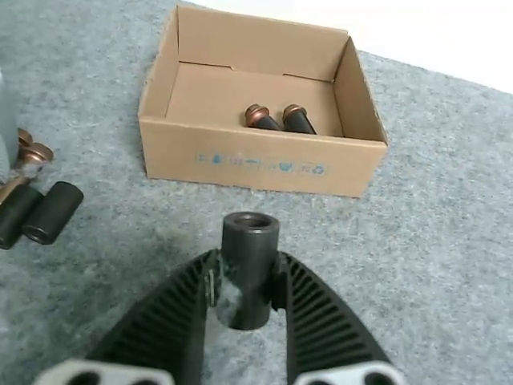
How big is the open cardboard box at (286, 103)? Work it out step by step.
Real size ≈ 15.4 cm
Edges: (144, 88), (376, 113)
Size in pixels = √((376 − 144)² + (113 − 88)²) = 233 px
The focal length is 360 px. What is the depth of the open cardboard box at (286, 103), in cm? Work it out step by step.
Distance = focal length × real size ÷ size in pixels = 360 × 15.4 ÷ 233 = 23.8 cm
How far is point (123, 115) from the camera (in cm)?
27.6
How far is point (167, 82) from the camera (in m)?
0.28
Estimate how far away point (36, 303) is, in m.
0.18
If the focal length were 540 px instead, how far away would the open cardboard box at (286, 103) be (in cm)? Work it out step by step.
Distance = focal length × real size ÷ size in pixels = 540 × 15.4 ÷ 233 = 35.7 cm
